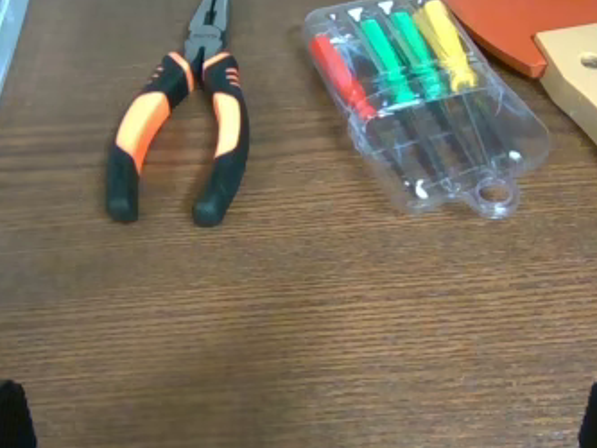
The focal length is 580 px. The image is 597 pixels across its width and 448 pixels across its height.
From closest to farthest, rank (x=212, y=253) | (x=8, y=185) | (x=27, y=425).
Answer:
(x=27, y=425) < (x=212, y=253) < (x=8, y=185)

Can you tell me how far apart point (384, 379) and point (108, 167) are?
0.460 feet

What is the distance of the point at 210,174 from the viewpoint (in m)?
0.241

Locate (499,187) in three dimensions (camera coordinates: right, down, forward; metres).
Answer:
(0.083, -0.015, 0.241)

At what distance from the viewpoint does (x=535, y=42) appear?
0.275 metres

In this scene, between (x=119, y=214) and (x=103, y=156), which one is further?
(x=103, y=156)

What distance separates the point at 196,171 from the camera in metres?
0.257

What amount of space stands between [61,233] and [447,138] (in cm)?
16.6

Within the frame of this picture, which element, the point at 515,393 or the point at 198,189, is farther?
the point at 198,189

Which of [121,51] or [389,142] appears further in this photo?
[121,51]

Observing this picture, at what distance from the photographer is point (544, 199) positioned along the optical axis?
0.796ft

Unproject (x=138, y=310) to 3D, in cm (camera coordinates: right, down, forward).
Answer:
(-6.0, 3.3, 22.2)

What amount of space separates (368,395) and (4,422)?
0.442ft

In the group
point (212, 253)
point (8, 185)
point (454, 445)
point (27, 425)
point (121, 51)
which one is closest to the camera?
point (27, 425)

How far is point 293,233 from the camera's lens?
238 mm

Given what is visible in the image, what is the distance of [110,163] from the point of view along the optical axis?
24.4 cm

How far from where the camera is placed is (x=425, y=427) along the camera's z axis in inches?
7.69

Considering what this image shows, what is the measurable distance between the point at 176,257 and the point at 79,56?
13.9 centimetres

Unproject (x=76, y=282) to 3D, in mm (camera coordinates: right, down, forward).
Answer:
(-87, 23, 229)

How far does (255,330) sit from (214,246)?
0.041m

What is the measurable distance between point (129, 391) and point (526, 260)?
0.511ft

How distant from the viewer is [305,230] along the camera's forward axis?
0.238 m

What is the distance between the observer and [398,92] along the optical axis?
0.848 ft
